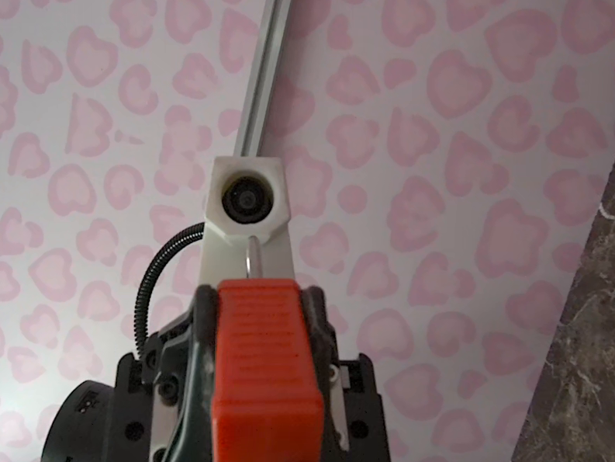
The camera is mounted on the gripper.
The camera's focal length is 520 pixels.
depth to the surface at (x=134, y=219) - 69.8 cm
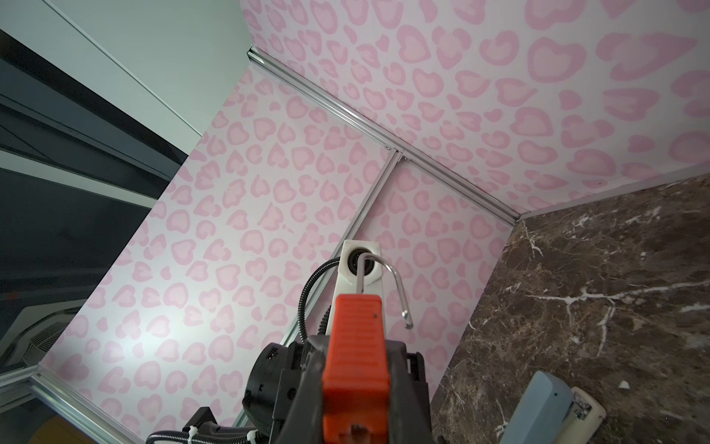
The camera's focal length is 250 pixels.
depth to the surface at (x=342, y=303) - 10.3 cm
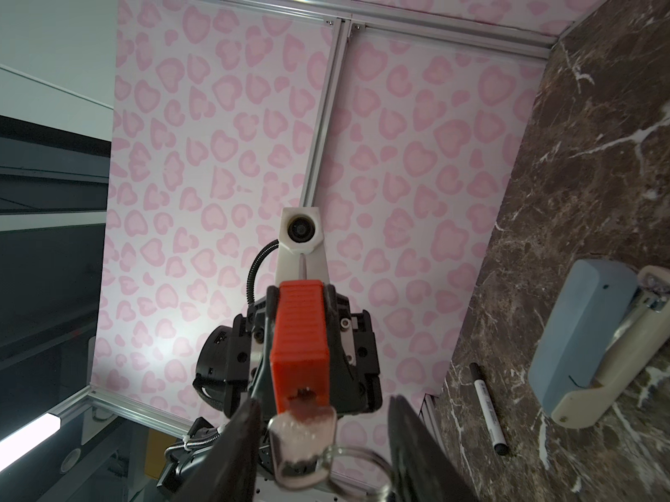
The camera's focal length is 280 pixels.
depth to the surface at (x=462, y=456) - 48.0 cm
